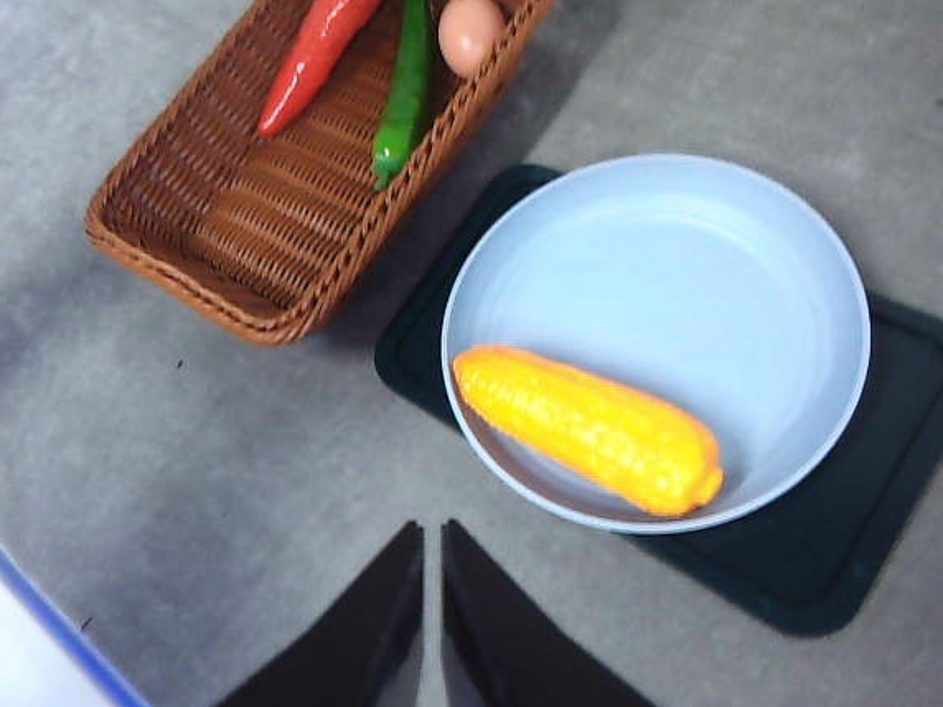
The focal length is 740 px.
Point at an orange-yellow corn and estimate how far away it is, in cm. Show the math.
Pixel: (589, 427)
Edge pixels: (457, 356), (720, 488)
Size in pixels = √((720 - 457)² + (488 - 356)²) = 294 px
Physical size ≈ 13.7 cm
Distance = focal length × physical size / size in pixels = 740 × 13.7 / 294 = 34.5 cm
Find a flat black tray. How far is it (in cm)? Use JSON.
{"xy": [803, 547], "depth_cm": 32.8}
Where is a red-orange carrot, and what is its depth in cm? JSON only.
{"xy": [320, 45], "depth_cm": 48.9}
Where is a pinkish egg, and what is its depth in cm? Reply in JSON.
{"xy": [469, 32], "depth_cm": 45.4}
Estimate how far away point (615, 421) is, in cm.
32.7
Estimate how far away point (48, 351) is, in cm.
51.1
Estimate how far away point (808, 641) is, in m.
0.316
